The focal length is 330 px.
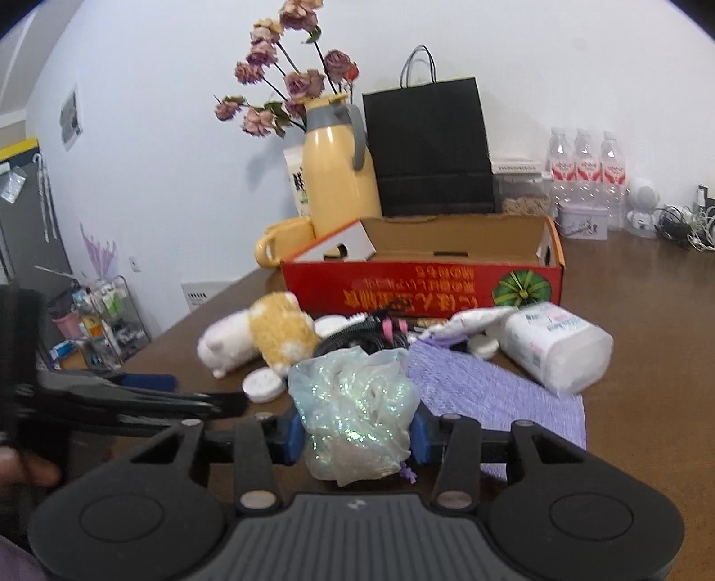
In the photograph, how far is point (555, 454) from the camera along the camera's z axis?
0.069 metres

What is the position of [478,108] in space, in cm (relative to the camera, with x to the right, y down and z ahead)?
(23.2, -35.8, 55.2)

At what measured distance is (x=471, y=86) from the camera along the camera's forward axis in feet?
1.765

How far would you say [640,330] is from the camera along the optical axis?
26.2cm

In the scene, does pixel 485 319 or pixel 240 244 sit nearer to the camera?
pixel 485 319

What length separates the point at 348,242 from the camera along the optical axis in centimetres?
55.2

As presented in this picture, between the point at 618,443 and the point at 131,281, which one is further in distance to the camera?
the point at 131,281

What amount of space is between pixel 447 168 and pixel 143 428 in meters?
0.665

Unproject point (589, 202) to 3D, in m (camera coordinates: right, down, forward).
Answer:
(0.498, -0.204, 0.582)

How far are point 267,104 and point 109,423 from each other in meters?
0.761

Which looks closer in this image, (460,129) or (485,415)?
(485,415)

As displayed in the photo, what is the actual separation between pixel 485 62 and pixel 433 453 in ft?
2.652

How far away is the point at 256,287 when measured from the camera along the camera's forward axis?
57.4 centimetres

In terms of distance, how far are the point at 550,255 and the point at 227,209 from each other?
1.002m

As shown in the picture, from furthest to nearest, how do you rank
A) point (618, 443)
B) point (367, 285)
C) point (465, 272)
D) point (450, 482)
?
point (367, 285), point (465, 272), point (618, 443), point (450, 482)

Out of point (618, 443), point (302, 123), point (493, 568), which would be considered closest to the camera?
point (493, 568)

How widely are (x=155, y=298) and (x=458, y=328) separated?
1.630 metres

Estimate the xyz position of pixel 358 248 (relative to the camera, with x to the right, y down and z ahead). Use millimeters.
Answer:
(2, -72, 575)

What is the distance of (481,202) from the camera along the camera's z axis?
25.02 inches

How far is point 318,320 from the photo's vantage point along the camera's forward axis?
1.227 ft

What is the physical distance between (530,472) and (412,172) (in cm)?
68.9

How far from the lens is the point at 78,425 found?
5.19 inches

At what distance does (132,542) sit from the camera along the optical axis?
0.033m
